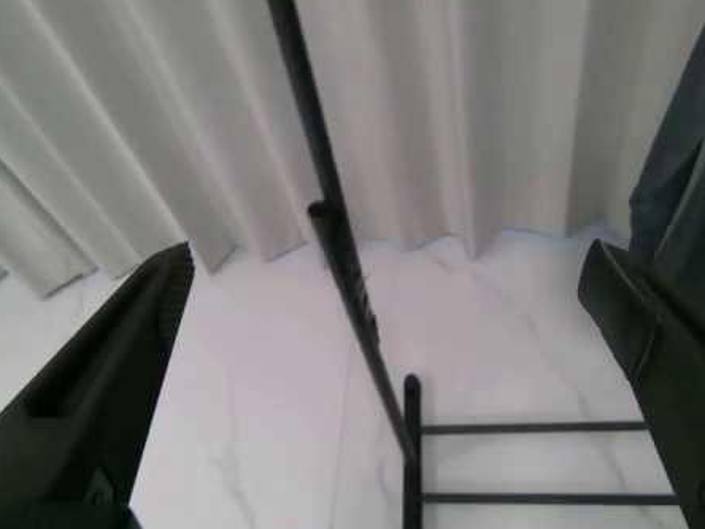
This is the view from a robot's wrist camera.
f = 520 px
Compared with pixel (602, 113), is pixel (566, 245) closer to the camera? Answer in JSON.
Answer: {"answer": false}
Compared with pixel (567, 43), is pixel (42, 275) closer to the camera? Answer in JSON.
Answer: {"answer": false}
Compared with pixel (53, 237), is pixel (480, 334) closer to the camera? Answer in JSON.
Answer: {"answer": true}
